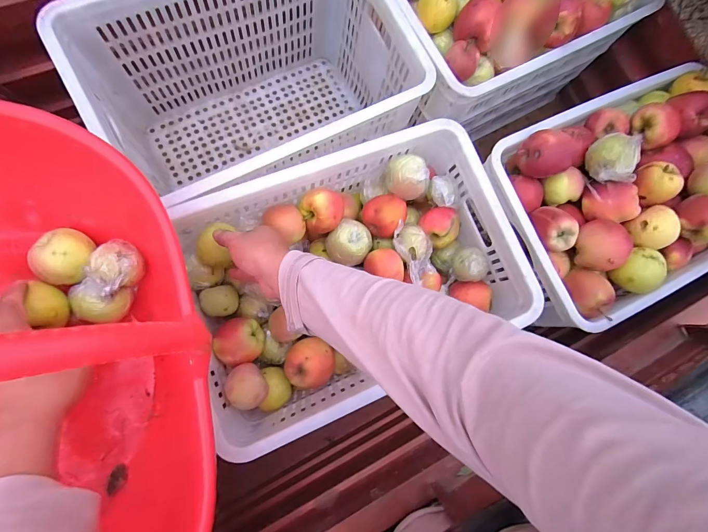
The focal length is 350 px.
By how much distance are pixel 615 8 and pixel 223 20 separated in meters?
0.737

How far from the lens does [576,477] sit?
162 millimetres

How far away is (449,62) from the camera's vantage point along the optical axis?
59.3 centimetres

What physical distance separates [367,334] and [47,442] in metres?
0.300

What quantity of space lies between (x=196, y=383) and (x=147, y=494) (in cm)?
19.2

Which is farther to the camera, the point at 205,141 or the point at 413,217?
the point at 205,141

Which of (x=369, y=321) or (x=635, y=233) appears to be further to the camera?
(x=635, y=233)

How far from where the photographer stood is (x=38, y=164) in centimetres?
37.7

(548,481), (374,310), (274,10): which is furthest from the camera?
(274,10)

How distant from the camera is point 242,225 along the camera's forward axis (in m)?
0.568

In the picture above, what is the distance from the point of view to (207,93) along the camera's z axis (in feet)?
2.588

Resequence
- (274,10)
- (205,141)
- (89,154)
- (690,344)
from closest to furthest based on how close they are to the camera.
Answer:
(89,154), (690,344), (274,10), (205,141)

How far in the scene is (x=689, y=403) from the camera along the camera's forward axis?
1.258ft

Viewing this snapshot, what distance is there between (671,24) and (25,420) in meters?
1.196

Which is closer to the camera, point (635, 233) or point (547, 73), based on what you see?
point (635, 233)

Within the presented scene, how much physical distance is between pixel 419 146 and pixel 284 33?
0.418m

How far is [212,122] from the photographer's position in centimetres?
80.6

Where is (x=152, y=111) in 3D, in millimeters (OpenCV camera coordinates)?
(-437, -333, 750)

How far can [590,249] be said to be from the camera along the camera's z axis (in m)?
0.565

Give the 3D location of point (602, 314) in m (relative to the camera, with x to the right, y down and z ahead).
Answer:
(0.399, 0.077, 0.557)

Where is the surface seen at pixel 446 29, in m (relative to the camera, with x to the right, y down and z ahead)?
(0.163, -0.416, 0.611)

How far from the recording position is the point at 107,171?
38.0 centimetres

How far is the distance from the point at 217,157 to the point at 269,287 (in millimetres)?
513
